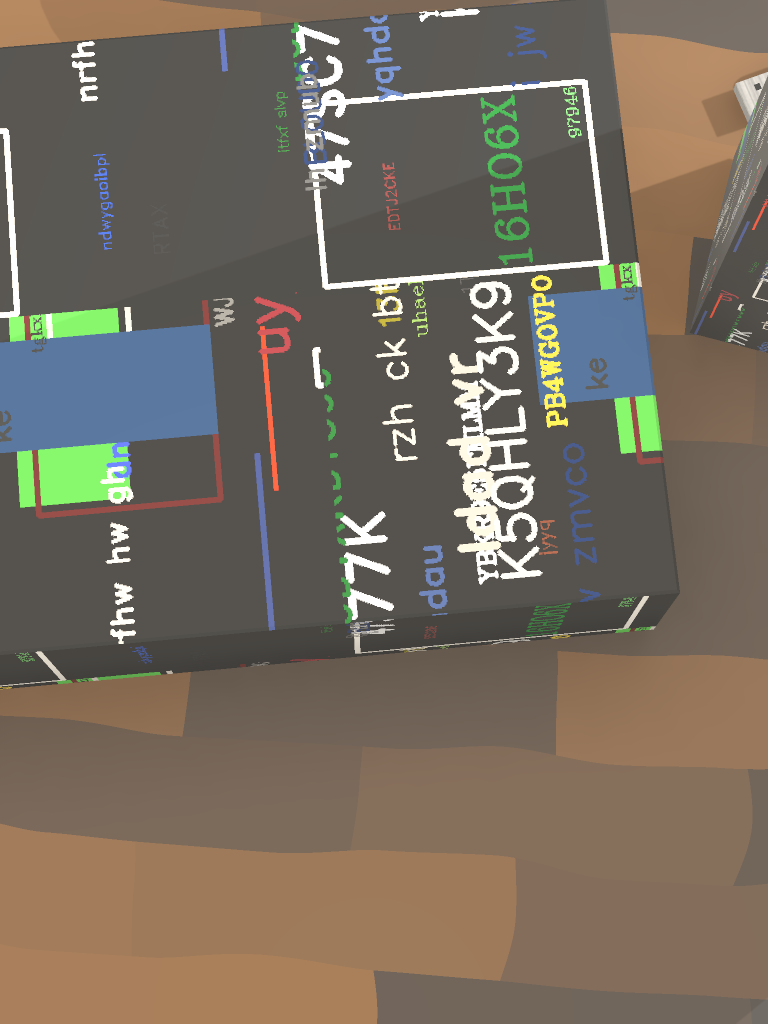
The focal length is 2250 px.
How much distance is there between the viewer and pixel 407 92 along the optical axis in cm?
60.0

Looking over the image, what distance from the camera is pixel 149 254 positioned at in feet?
1.933

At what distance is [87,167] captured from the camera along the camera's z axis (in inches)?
23.40

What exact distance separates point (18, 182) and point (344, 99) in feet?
0.292

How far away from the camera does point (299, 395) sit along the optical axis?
0.581 metres

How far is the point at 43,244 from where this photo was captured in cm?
59.0

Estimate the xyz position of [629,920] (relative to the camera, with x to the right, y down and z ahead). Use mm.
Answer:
(66, 110, 608)

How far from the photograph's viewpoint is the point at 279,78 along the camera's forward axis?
0.600 metres

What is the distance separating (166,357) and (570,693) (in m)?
0.145

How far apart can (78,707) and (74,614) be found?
0.059 meters

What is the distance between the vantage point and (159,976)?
0.604m

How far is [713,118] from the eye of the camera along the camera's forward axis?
659mm

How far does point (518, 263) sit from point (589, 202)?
0.083ft

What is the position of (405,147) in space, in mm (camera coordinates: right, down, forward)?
(6, -96, 596)

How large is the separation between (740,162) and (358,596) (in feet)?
0.538

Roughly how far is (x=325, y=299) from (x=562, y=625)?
0.353 feet

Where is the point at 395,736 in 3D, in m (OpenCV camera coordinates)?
(0.003, 0.062, 0.618)

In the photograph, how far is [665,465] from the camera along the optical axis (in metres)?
0.636

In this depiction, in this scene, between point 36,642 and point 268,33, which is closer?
point 36,642
